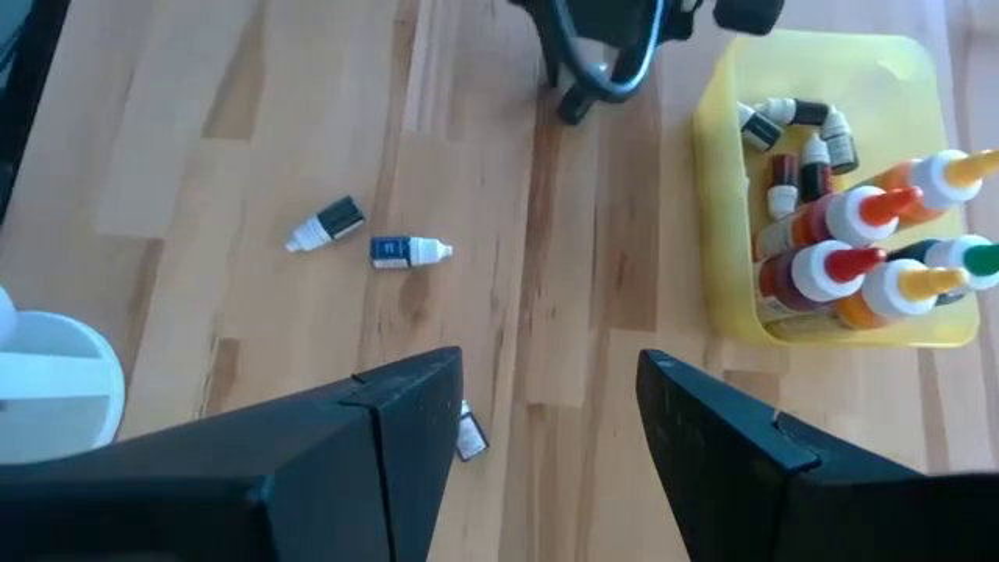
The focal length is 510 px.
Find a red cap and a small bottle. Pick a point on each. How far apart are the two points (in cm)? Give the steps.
Red cap: pixel (848, 263), depth ≈ 22.4 cm
Small bottle: pixel (400, 252), depth ≈ 30.0 cm
Difference across the image ≈ 21.7 cm
Depth difference = 30.0 - 22.4 = 7.6 cm
Distance = sqrt(difference across the image^2 + depth difference^2) = sqrt(21.7^2 + 7.6^2) = 23.0 cm
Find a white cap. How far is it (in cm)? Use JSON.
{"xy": [782, 194], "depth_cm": 32.9}
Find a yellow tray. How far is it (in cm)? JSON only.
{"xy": [868, 72], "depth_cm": 32.7}
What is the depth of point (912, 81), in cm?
31.3
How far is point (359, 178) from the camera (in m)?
0.32
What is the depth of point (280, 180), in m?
0.32
